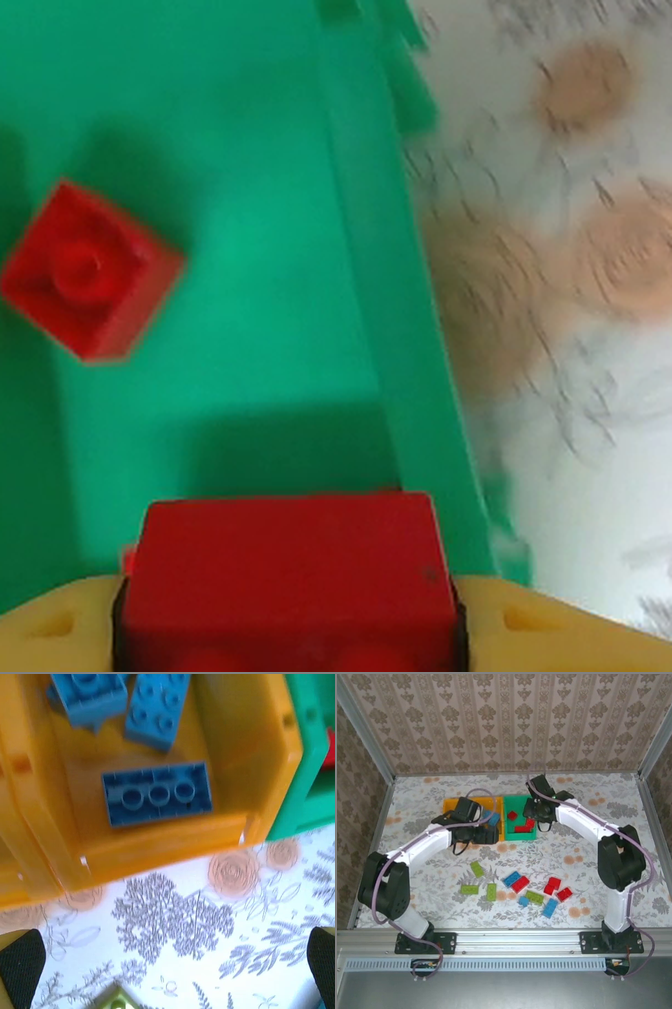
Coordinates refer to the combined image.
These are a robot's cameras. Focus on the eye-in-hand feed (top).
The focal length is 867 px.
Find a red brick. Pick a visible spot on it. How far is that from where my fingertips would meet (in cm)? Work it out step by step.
Where the fingertips would meet: at (288, 624), depth ~ 9.3 cm
Red brick: at (281, 628), depth ~ 7.3 cm
Ahead = object depth - fingertip depth = 7.3 - 9.3 = -2.0 cm
Right of the fingertips ~ -0.1 cm
Down from the fingertips ~ -0.7 cm
Straight-line distance = sqrt(ahead**2 + right**2 + down**2) = sqrt((-2.0)**2 + (-0.1)**2 + (-0.7)**2) = 2.1 cm
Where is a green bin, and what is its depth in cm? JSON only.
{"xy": [370, 185], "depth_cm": 12.8}
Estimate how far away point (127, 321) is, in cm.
20.7
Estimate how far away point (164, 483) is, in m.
0.217
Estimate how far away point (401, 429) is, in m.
0.124
